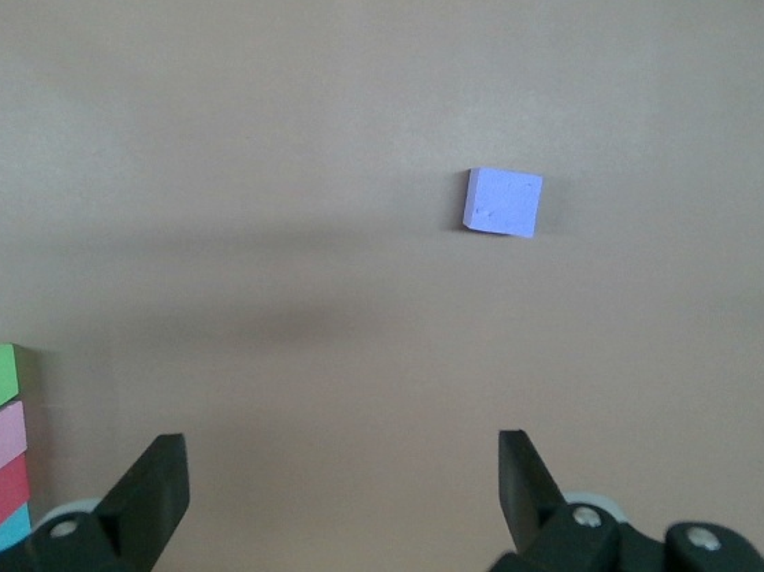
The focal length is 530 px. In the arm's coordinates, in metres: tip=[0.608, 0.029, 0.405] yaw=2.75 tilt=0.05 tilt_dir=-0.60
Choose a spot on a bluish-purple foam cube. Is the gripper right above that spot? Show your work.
Bluish-purple foam cube: at (503, 196)
Going straight down, the gripper lands at: (384, 261)
Gap right in the picture ≈ 0.113 m
Gap up in the picture ≈ 0.068 m
Picture right, in the arm's axes = (cos(yaw), sin(yaw)) = (cos(2.75), sin(2.75)) = (-0.924, 0.382)
Picture up, in the arm's axes = (-sin(yaw), cos(yaw)) = (-0.382, -0.924)
Move = gap right × picture right + gap up × picture up = 0.113 × (-0.924, 0.382) + 0.068 × (-0.382, -0.924) = (-0.130, -0.020) m
Goal = tip + move = (0.608, 0.029) + (-0.130, -0.020) = (0.478, 0.009) m
Distance to move = √((-0.130)² + (-0.020)²) = 0.132 m
Lined up (within 0.02 m)? 0.132 ≥ 0.02, so no
